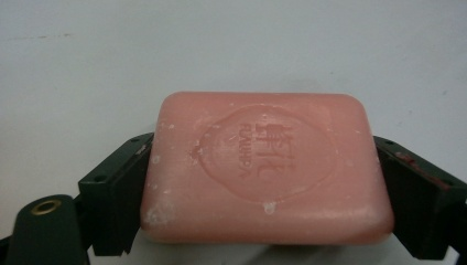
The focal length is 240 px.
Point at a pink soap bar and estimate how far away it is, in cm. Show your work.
Location: (264, 176)
Endpoints: (149, 167), (380, 169)
Size in the image = sqrt((380 - 149)^2 + (169 - 167)^2) = 231 px
Real size ≈ 6.6 cm
Distance from the camera = focal length * real size / size in the image = 240 * 6.6 / 231 = 6.9 cm
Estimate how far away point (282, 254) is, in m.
0.08
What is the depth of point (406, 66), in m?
0.13
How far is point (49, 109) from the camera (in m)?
0.12
